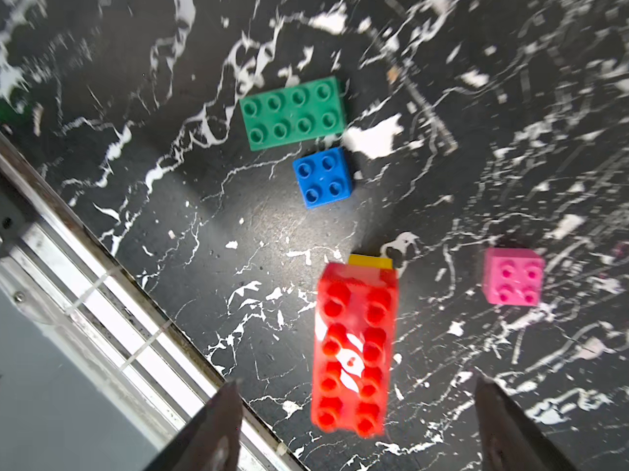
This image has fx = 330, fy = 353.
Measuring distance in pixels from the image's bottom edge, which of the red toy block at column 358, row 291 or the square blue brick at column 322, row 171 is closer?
the red toy block

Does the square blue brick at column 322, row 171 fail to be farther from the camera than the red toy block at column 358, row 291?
no

